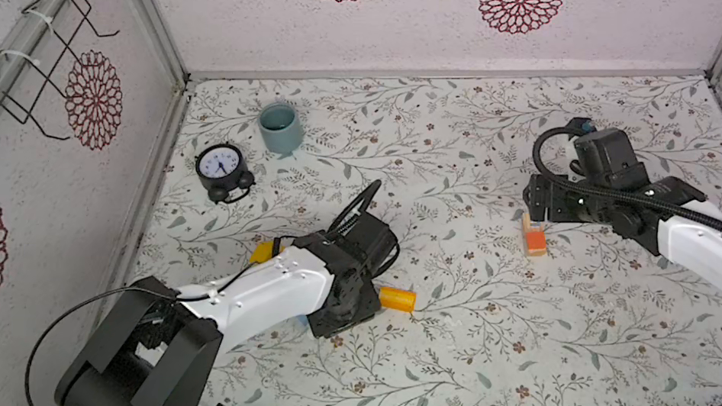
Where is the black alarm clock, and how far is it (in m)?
(221, 168), 1.049 m
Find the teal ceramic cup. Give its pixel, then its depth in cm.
(282, 124), 110.5 cm
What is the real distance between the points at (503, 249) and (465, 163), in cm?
19.0
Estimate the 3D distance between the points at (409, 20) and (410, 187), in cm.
36.2
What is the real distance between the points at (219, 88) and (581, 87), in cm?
78.0
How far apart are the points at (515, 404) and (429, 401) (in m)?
0.124
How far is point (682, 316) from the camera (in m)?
0.899
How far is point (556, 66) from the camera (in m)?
1.282
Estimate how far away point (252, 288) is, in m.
0.536
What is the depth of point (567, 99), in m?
1.196
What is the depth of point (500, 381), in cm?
84.0
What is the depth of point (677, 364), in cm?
85.4
